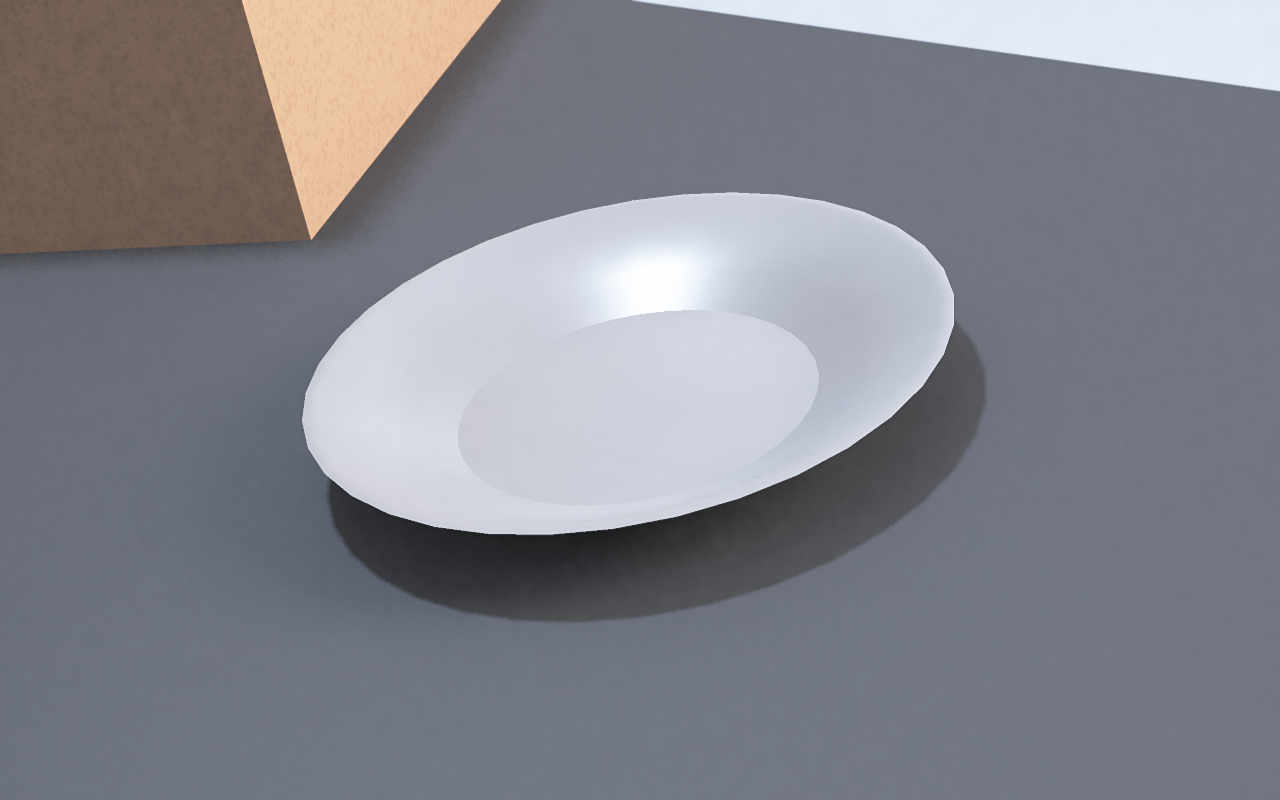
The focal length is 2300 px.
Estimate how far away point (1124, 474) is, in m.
0.538
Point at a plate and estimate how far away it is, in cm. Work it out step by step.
Location: (628, 363)
Endpoints: (304, 428), (953, 298)
Size in the image = sqrt((953 - 304)**2 + (428 - 298)**2) = 662 px
True size ~ 16.8 cm
Depth = focal length * true size / size in the image = 2300 * 16.8 / 662 = 58.4 cm
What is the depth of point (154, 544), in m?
0.592
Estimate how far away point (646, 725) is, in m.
0.491
